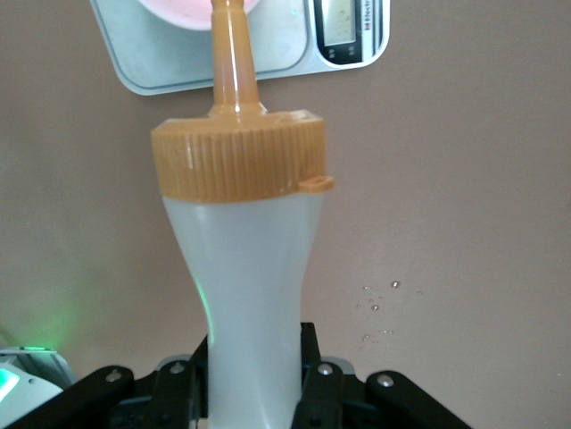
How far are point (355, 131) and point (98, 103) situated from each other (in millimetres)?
226

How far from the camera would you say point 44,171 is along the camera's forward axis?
1.113 feet

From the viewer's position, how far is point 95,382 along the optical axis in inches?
4.21

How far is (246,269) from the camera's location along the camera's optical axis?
9.0cm

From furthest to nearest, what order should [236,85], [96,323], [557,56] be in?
1. [96,323]
2. [557,56]
3. [236,85]

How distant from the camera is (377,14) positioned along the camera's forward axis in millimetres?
237

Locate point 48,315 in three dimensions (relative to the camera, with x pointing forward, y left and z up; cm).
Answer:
(45.2, 31.6, -13.1)

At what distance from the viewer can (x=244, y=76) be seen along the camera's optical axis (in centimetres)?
9.0

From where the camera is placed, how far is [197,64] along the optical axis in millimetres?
245

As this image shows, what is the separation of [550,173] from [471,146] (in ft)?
0.263

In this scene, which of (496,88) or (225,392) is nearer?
(225,392)

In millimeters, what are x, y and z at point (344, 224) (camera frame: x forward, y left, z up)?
(352, -58, -9)

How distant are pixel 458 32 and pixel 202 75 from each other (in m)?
0.193

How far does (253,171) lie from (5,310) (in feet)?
1.762

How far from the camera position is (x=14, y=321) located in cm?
46.3

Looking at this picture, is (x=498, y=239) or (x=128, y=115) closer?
(x=128, y=115)

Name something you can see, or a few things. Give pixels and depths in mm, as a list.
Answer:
- sauce bottle [243, 267]: 90 mm

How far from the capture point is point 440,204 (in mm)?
333
